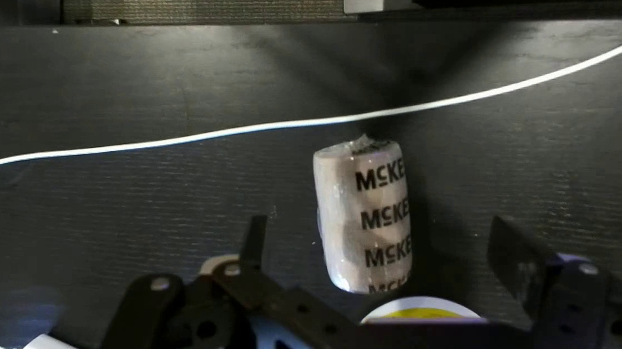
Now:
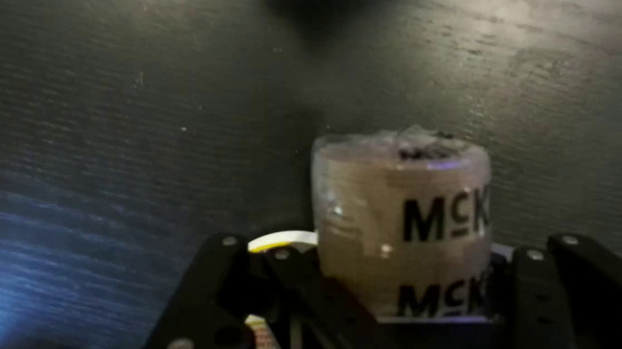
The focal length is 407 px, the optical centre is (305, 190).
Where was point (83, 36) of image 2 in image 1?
[228, 187]
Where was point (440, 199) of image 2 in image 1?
moved
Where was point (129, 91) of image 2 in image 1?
[266, 221]
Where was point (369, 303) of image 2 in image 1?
moved
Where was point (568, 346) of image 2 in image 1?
on the gripper
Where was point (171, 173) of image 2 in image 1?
[308, 279]
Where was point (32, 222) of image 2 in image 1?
hidden
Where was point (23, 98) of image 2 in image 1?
[188, 240]
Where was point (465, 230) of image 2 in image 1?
moved
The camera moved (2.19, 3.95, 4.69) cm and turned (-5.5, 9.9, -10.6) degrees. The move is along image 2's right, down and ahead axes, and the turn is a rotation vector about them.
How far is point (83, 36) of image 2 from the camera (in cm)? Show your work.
In image 1: (228, 187)
Lens distortion: small
With the camera's turn undone = (228, 187) rotated by (5.5, -9.9, 10.6) degrees = (157, 125)
Parallax in y = 125 - 36 = 89 px
Pixels from centre = 125 - 190 = -65 px
Depth = (focal length * move down - pixels from centre * move ahead) / parallax = (407 * 3.95 - (-65) * 4.69) / 89 = (1607.65 - (-304.85)) / 89 = 1912.5 / 89 = 21.5 cm
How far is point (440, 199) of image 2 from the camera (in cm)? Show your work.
In image 1: it moved, so can't triangulate
Estimated depth ≈ 11.8 cm
